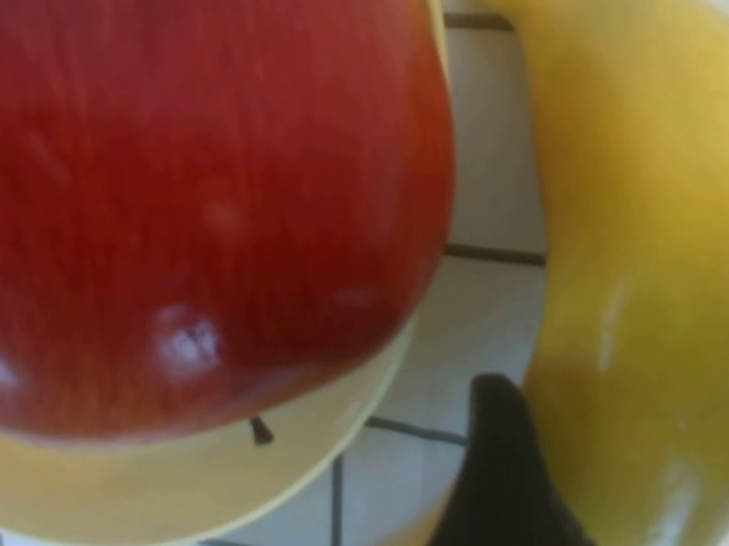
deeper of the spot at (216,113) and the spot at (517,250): The spot at (517,250)
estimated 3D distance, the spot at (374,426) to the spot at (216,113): 11.7 cm
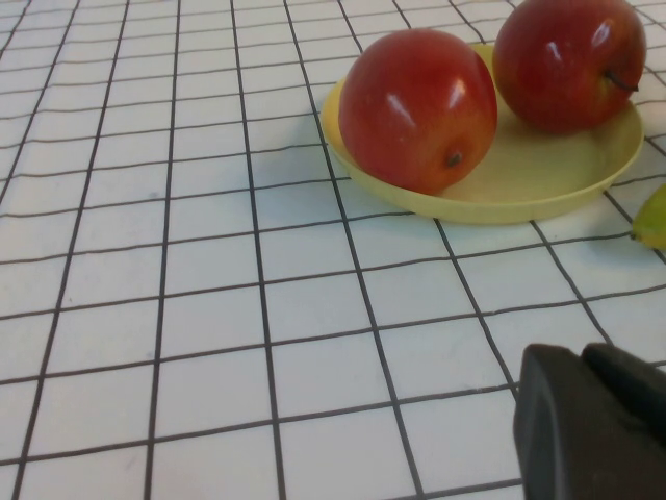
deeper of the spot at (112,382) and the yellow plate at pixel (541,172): The yellow plate at pixel (541,172)
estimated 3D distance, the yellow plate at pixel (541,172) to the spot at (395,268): 10.9 cm
